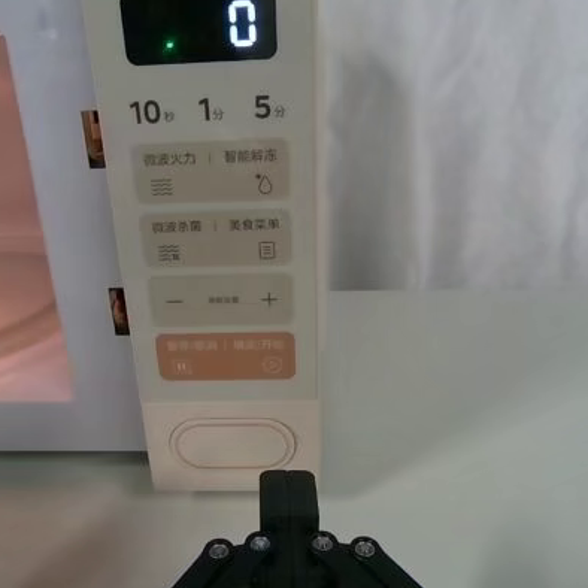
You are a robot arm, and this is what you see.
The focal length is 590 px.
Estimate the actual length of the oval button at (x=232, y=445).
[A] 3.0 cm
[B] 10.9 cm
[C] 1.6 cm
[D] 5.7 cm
[D]
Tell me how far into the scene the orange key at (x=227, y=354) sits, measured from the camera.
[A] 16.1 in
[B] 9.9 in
[B]
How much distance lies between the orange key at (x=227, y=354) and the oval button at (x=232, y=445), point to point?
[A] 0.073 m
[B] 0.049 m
[B]
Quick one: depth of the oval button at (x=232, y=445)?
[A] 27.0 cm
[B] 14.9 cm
[A]
